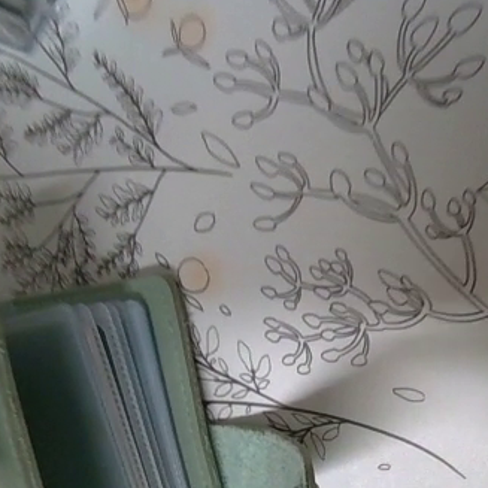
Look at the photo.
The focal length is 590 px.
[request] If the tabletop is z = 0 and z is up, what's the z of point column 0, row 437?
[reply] About 1.2 inches.
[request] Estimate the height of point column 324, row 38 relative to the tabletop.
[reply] About 0.0 inches.
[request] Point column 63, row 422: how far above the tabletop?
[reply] About 0.6 inches.
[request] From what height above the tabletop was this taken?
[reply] About 4.8 inches.
